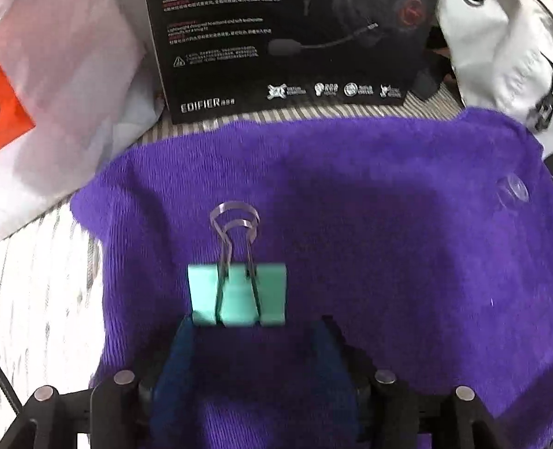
Give me the range from the camera to the spot at column 245, row 366. Report lengths in inches. 4.2 inches
Would you say the spot at column 243, row 186 or the spot at column 127, row 180 is farther from the camera? The spot at column 243, row 186
Tell me how far into the scene the spot at column 138, row 413 sits, measured from the camera. Report lengths in inches. 2.2 inches
Check whether the spot at column 322, row 151 lies at a greater depth than the spot at column 104, row 368. Yes
camera to the spot at column 180, row 252 distance pls
Report lengths in inches. 5.1 inches
